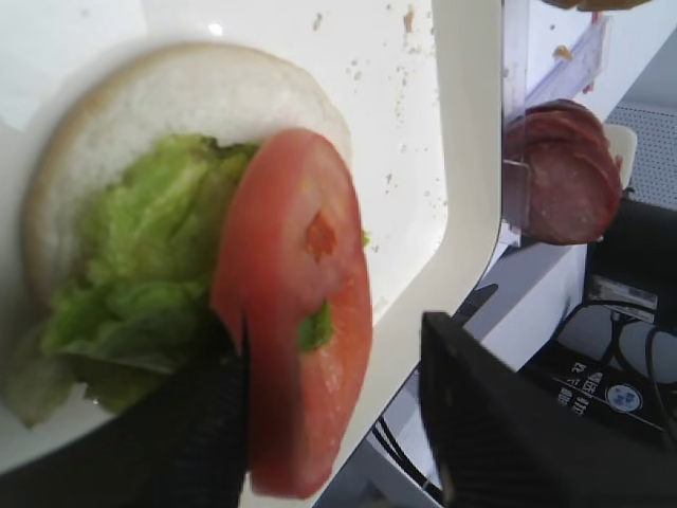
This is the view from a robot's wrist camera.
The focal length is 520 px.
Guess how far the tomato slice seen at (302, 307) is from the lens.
10.7 centimeters.
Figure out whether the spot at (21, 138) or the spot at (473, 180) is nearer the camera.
The spot at (21, 138).
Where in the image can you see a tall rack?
No tall rack visible.
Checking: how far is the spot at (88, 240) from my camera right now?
10.5 centimeters.
